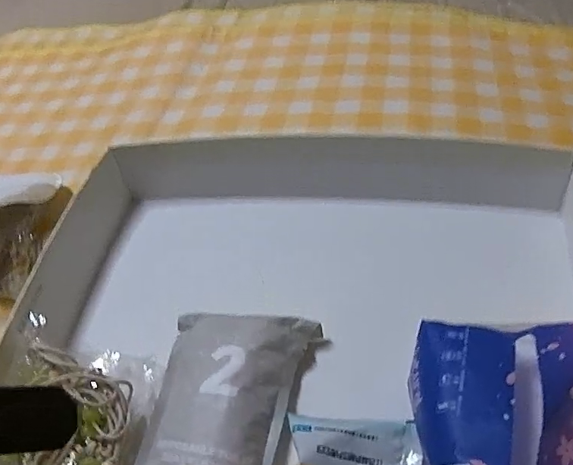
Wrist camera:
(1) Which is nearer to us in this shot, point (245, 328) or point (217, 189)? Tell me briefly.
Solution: Point (245, 328), I think.
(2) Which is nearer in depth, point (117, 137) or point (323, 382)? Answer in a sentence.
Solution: Pretty sure it's point (323, 382).
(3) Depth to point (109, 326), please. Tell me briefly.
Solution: Roughly 33.8 centimetres from the viewpoint.
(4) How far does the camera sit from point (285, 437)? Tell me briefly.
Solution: Maybe 25.9 centimetres.
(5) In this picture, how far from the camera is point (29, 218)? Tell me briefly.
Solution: Maybe 40.2 centimetres.
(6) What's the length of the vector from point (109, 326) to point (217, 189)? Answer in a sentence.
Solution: The distance is about 12.2 centimetres.
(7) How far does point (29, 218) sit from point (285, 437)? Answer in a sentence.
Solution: I'd say 26.8 centimetres.
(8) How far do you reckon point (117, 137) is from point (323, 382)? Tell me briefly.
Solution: Around 31.6 centimetres.
